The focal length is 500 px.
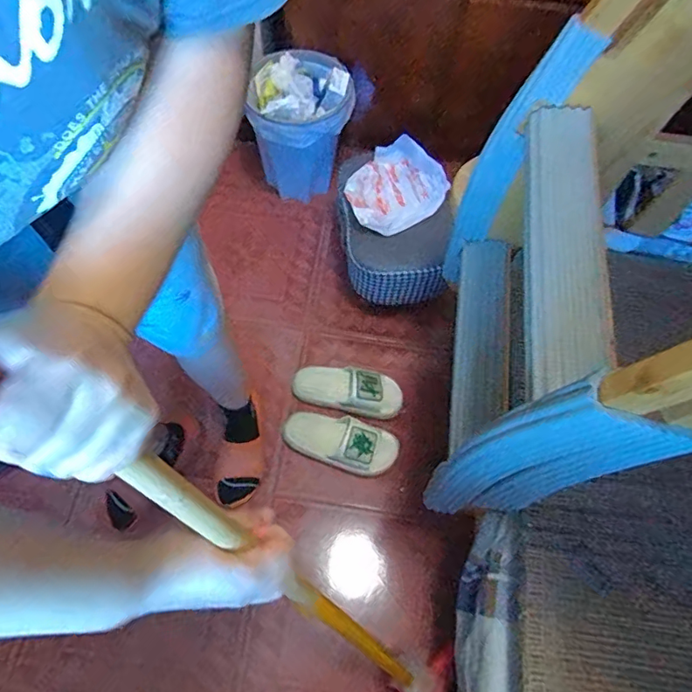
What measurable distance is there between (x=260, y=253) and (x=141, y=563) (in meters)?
1.047

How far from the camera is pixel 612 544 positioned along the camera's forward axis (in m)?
0.730

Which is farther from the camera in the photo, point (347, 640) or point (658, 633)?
point (347, 640)

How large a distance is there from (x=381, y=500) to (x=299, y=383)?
31.4 cm

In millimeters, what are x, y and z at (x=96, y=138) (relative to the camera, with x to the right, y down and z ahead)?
(-114, -95, 228)

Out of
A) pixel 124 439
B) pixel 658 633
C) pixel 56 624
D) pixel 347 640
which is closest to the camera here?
pixel 124 439

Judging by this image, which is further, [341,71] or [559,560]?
[341,71]

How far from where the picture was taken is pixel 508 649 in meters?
0.671

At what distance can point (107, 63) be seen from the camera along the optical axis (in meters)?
0.212

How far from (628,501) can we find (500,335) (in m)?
0.308

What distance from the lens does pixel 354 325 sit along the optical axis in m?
1.238

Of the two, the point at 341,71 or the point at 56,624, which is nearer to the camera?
the point at 56,624

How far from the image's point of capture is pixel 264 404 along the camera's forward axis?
115.3cm

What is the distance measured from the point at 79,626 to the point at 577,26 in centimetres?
70.9

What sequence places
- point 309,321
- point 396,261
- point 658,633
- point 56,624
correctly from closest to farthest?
1. point 56,624
2. point 658,633
3. point 396,261
4. point 309,321

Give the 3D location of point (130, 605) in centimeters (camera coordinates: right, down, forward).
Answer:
(-13.7, 16.5, 32.1)

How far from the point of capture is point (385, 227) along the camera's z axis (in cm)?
107.4

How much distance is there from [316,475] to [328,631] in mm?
302

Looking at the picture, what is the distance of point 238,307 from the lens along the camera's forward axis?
121.7 cm

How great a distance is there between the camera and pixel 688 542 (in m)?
0.737

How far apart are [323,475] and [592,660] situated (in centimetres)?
59.3

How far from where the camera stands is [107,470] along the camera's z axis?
252 mm

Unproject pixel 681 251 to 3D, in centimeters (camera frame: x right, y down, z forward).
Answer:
(60.7, -17.2, 90.8)
